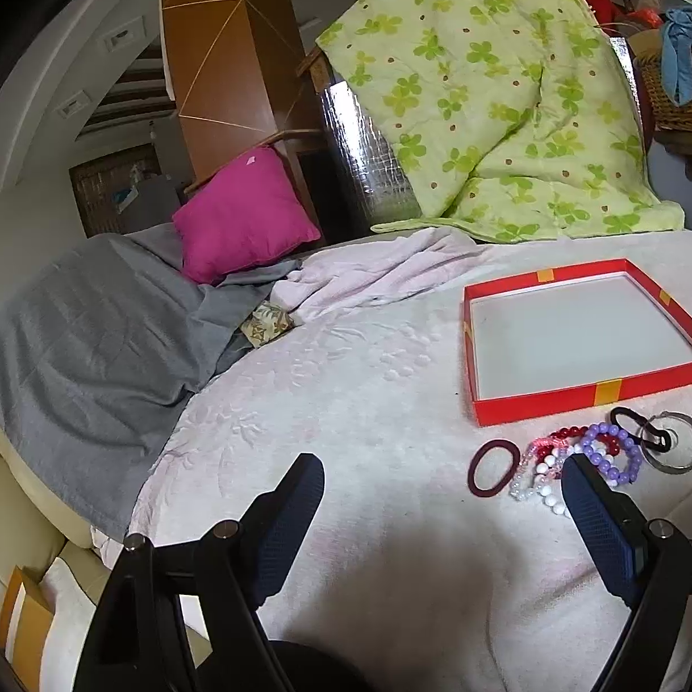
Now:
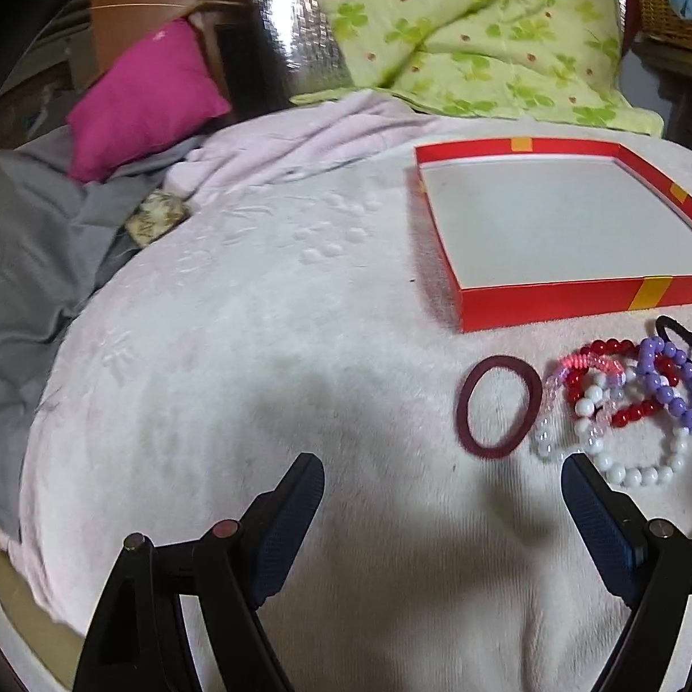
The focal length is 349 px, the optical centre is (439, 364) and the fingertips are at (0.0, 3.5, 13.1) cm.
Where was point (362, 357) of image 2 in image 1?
[420, 440]
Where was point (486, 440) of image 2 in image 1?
[484, 487]
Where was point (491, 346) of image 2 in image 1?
[496, 435]
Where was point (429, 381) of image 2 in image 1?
[457, 455]
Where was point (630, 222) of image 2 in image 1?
[618, 334]
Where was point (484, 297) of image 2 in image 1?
[489, 406]
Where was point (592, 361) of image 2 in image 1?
[552, 442]
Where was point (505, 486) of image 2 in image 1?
[492, 513]
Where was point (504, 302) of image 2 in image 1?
[502, 408]
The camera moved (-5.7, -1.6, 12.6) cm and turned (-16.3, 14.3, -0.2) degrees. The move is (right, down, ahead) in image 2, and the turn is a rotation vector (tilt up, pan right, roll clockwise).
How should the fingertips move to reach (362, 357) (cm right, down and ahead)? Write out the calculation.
Match in image 1: (420, 440)
Lens distortion: small
Corrected for the turn = (420, 440) rotated by (16.3, -14.3, 0.2) degrees = (330, 340)
Shift in x = 330 − 362 = -32 px
Pixels from centre = 330 − 439 = -109 px
Depth = (focal length × move right − pixels from centre × move ahead) ÷ shift = (349 × (-5.7) − (-109) × 12.6) ÷ (-32) = (-1989.3 − (-1373.4)) ÷ (-32) = -615.9 ÷ (-32) = 19.2 cm
Right of the camera = (x − centre x) × depth ÷ focal length = (362 − 439) × 19.2 ÷ 349 = -4.2 cm
Down from the camera = (y − centre y) × depth ÷ focal length = (357 − 364) × 19.2 ÷ 349 = -0.4 cm
From the fingertips = (right, down, depth) − fingertips = (-4.2, -0.4, 19.2) − (0.0, 3.5, 13.1) = (-4.2, -3.9, 6.1) cm
If I closed now, would that point be between the fingertips? no
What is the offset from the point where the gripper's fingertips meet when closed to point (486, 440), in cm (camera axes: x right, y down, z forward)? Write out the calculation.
Match in image 1: (484, 487)
Lens distortion: small
Corrected for the turn = (484, 487) rotated by (16.3, -14.3, 0.2) degrees = (396, 382)
Shift in x = 396 − 486 = -90 px
Pixels from centre = 396 − 439 = -43 px
Depth = (focal length × move right − pixels from centre × move ahead) ÷ shift = (349 × (-5.7) − (-43) × 12.6) ÷ (-90) = (-1989.3 − (-541.8)) ÷ (-90) = -1447.5 ÷ (-90) = 16.1 cm
Right of the camera = (x − centre x) × depth ÷ focal length = (486 − 439) × 16.1 ÷ 349 = 2.2 cm
Down from the camera = (y − centre y) × depth ÷ focal length = (440 − 364) × 16.1 ÷ 349 = 3.5 cm
From the fingertips = (right, down, depth) − fingertips = (2.2, 3.5, 16.1) − (0.0, 3.5, 13.1) = (2.2, 0.0, 3.0) cm
If I closed now, would that point be between the fingertips? no
